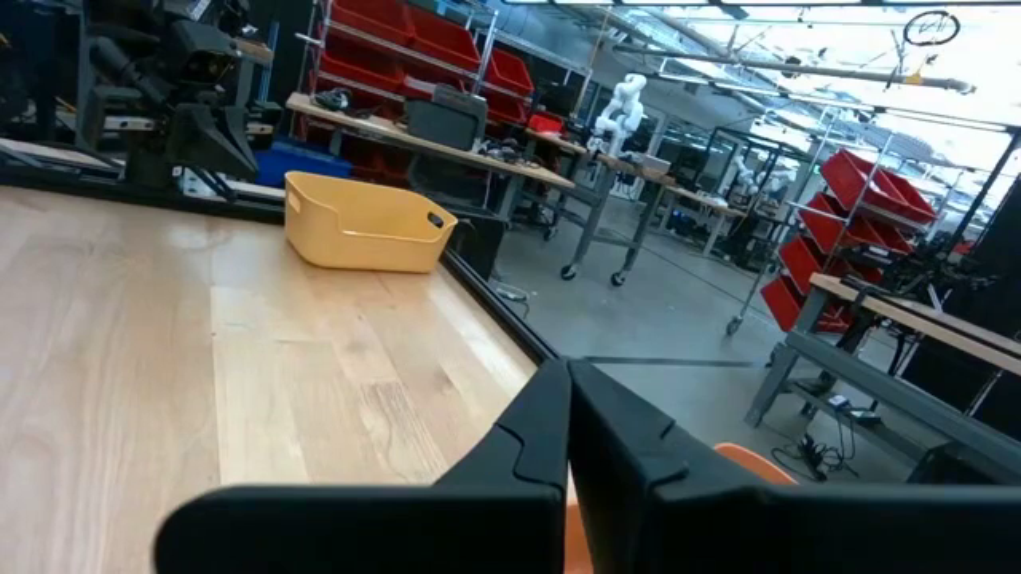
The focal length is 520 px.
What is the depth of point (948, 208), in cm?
308.3
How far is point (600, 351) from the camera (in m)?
2.953
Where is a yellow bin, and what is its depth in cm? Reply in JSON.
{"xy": [359, 216], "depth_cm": 73.1}
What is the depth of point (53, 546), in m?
0.226
